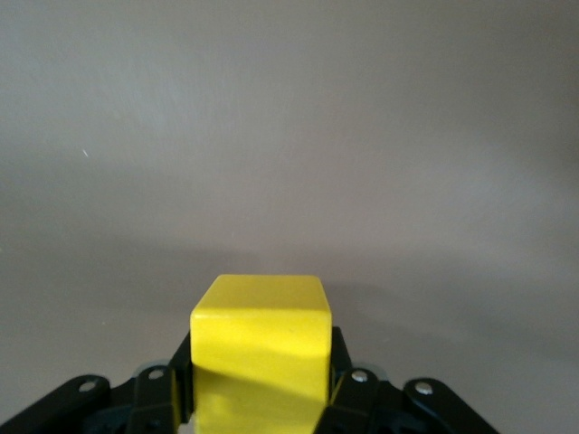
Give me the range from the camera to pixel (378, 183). 9.0in.
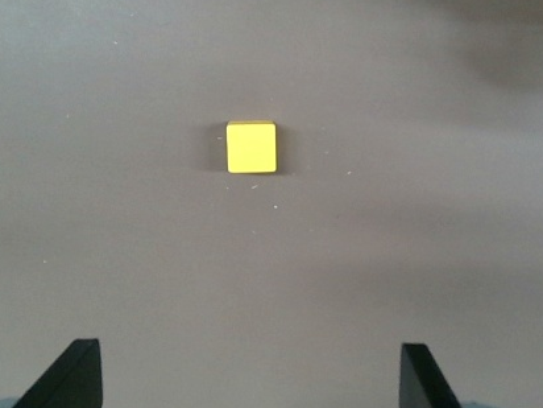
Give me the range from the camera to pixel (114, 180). 22.6in.
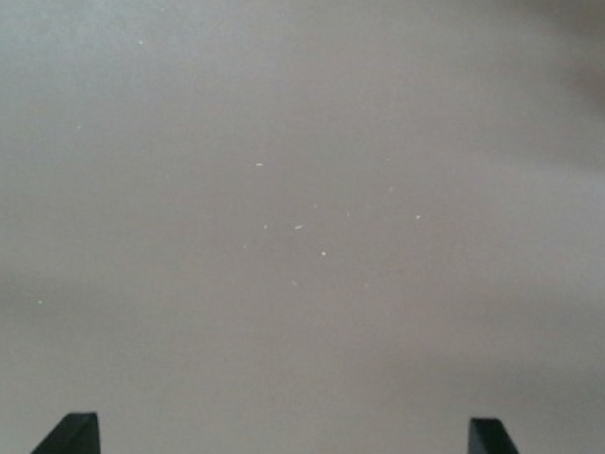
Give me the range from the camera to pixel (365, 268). 22.8in.
